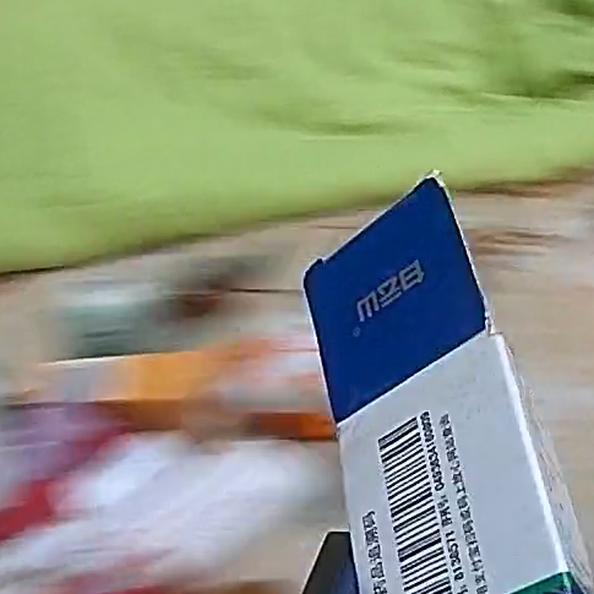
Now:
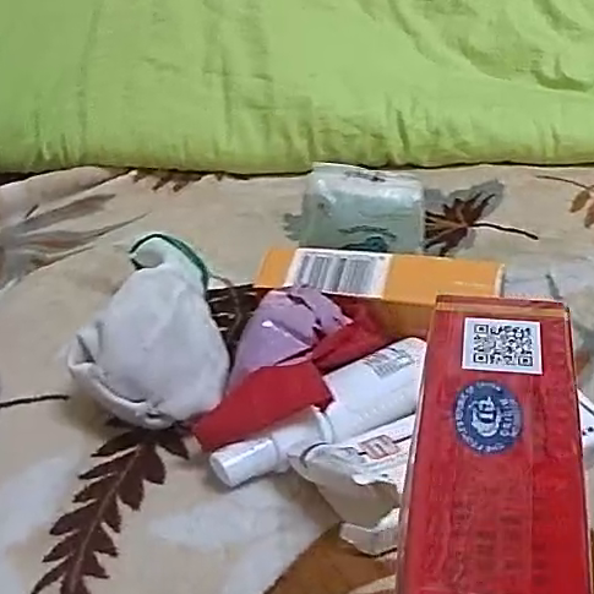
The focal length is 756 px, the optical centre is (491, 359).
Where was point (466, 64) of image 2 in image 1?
[258, 125]
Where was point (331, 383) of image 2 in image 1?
[86, 485]
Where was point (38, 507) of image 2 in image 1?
out of view
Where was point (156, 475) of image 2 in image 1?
out of view
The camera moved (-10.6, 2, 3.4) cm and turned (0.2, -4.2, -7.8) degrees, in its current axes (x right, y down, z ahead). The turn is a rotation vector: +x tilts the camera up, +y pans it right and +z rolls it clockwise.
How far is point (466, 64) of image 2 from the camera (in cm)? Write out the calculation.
Match in image 1: (258, 125)
Lens distortion: too large to triangulate
Depth by eye ~ 58.5 cm
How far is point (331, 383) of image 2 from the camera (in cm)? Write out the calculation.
Match in image 1: (86, 485)
Lens distortion: too large to triangulate
Depth by eye ~ 27.3 cm
